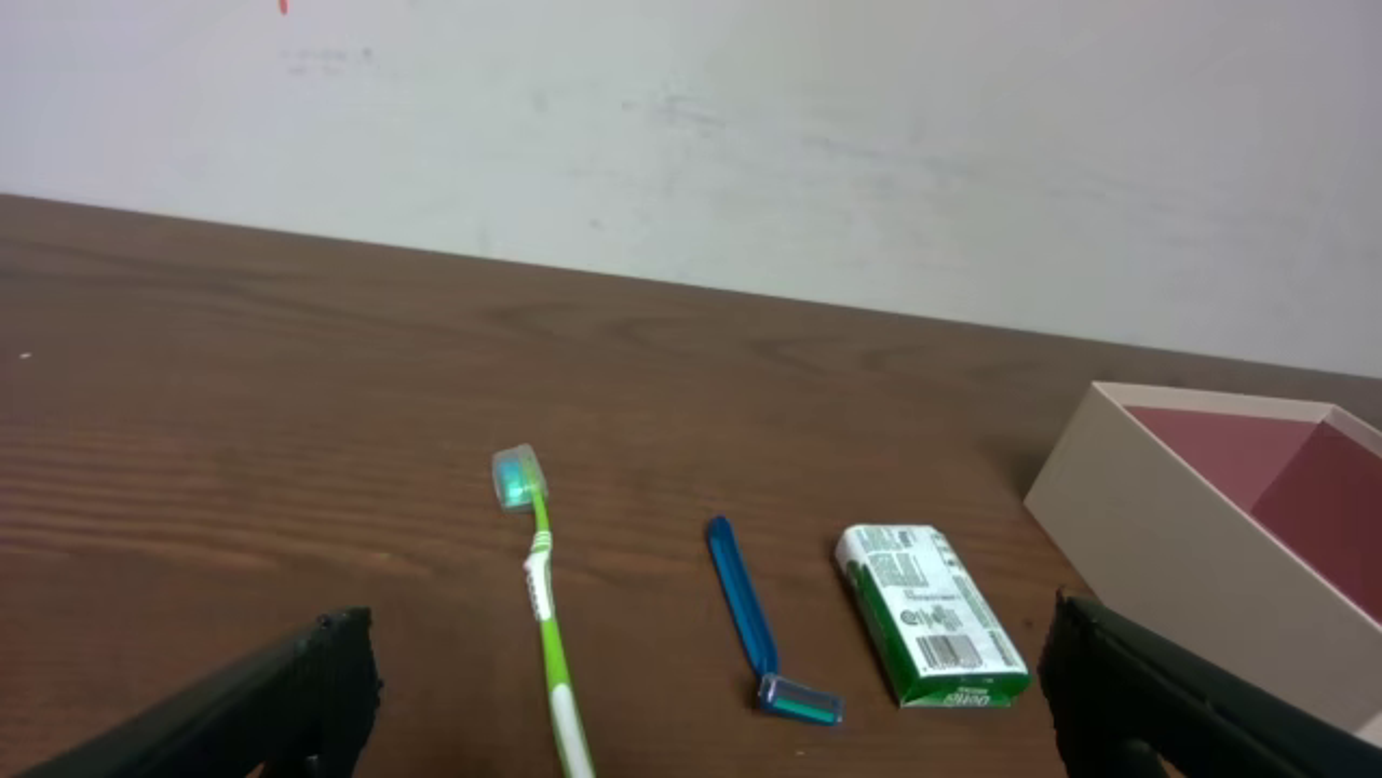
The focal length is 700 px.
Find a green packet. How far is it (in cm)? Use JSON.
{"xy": [946, 651], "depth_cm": 28.9}
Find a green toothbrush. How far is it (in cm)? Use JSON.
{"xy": [521, 485], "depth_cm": 34.5}
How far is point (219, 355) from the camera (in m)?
0.403
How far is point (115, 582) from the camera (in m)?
0.267
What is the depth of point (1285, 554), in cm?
28.0
